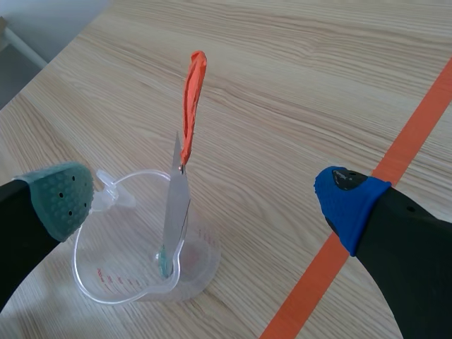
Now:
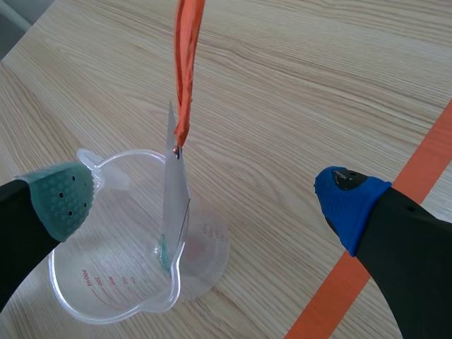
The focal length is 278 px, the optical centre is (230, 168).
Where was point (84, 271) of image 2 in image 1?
[98, 270]
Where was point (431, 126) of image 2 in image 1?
[383, 155]
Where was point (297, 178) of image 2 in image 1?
[277, 197]
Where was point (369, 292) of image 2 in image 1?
[334, 290]
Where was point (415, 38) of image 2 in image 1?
[372, 85]
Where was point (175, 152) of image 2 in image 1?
[180, 170]
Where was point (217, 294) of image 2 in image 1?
[209, 295]
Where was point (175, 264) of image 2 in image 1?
[176, 256]
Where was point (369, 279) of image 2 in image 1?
[334, 279]
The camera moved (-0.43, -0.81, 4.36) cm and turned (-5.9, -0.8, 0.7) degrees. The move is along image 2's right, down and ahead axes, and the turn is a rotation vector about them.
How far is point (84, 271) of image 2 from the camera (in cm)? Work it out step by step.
Same point in image 1: (98, 270)
Lens distortion: small
Corrected for the turn = (98, 270) rotated by (5.9, 0.8, -0.7) degrees = (108, 240)
Disparity in y = 240 − 271 = -31 px
Pixels from centre = 240 − 168 = 72 px
Depth = (focal length × move down − pixels from centre × move ahead) / disparity = (278 × (-0.81) − 72 × 4.36) / (-31) = (-225.18 − 313.92) / (-31) = -539.1 / (-31) = 17.4 cm
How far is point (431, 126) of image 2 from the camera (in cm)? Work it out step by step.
Same point in image 1: (383, 155)
Lens distortion: small
Corrected for the turn = (383, 155) rotated by (5.9, 0.8, -0.7) degrees = (389, 124)
Disparity in x = 389 − 431 = -42 px
Pixels from centre = 389 − 230 = 159 px
Depth = (focal length × move right − pixels from centre × move ahead) / disparity = (278 × (-0.43) − 159 × 4.36) / (-42) = (-119.54 − 693.24) / (-42) = -812.78 / (-42) = 19.4 cm
